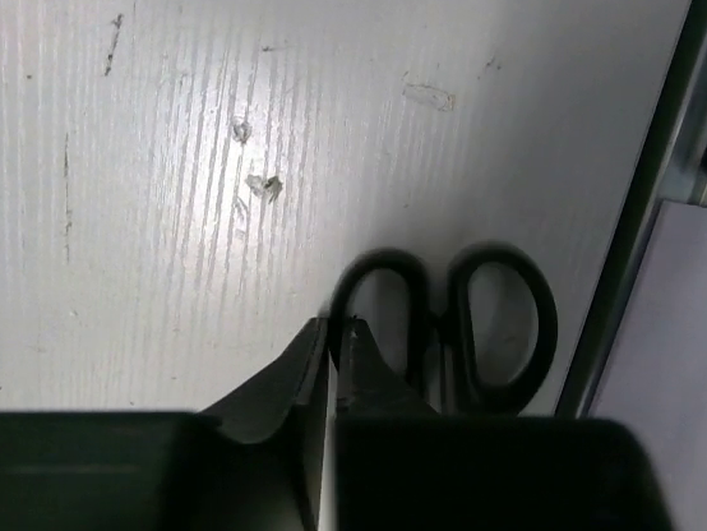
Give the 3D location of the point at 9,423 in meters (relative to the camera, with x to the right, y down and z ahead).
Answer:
(-0.024, 0.011, 0.034)

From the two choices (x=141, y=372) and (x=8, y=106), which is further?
(x=141, y=372)

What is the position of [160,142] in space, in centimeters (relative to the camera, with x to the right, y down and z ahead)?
(-5.3, -3.4, 13.9)

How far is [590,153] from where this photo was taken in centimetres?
13.2

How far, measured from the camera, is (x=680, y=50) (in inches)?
4.88

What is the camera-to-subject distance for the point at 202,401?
161 mm

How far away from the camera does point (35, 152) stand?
14.2 cm

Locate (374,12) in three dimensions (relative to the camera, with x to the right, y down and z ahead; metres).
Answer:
(0.005, -0.064, 0.126)

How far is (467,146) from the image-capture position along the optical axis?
0.134 meters

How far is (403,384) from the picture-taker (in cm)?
9.3

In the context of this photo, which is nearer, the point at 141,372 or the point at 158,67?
the point at 158,67

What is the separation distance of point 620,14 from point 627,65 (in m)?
0.012

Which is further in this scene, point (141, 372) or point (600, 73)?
point (141, 372)

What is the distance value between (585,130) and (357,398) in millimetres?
95

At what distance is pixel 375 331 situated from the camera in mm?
148

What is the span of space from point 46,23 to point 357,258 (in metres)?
0.103

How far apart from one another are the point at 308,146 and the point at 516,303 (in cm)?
7.4

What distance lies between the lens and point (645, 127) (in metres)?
0.129

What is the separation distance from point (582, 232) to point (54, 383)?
0.559ft

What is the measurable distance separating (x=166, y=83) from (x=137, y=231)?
43mm

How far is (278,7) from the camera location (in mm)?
127
